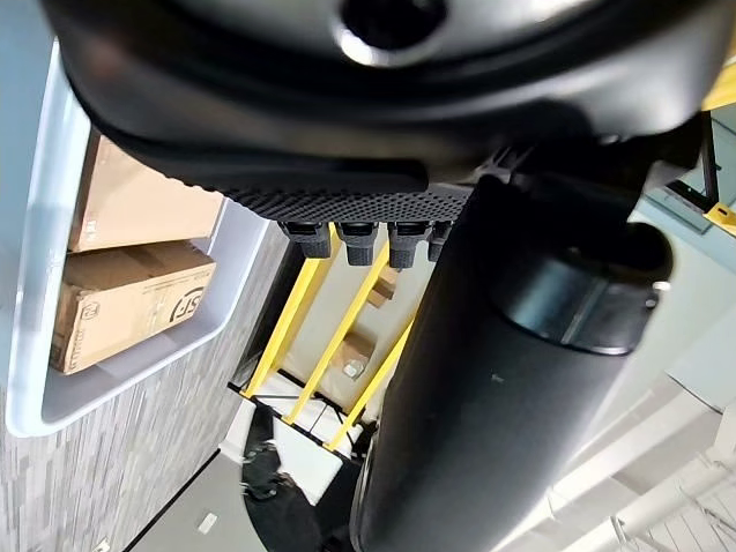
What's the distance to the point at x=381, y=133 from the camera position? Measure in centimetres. 4.8
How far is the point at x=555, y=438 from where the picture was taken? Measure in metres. 0.058
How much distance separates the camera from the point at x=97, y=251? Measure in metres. 0.503
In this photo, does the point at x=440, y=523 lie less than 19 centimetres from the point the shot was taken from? Yes.
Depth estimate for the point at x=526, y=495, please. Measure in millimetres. 67
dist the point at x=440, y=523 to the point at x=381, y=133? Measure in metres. 0.083
